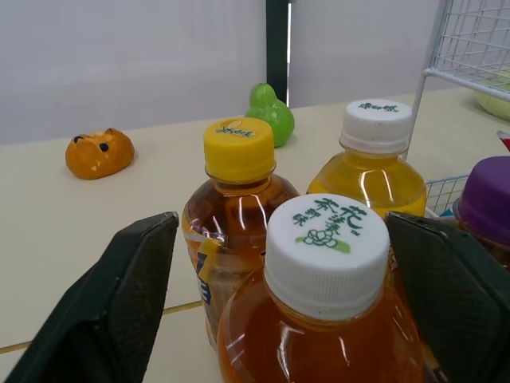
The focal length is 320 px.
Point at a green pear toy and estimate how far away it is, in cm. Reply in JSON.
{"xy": [266, 108], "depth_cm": 43.6}
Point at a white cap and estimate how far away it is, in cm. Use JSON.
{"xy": [328, 243], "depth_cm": 7.0}
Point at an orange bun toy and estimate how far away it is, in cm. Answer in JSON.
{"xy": [98, 155], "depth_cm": 39.2}
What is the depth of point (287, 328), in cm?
7.9
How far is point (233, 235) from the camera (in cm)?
13.3
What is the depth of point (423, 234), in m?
0.081
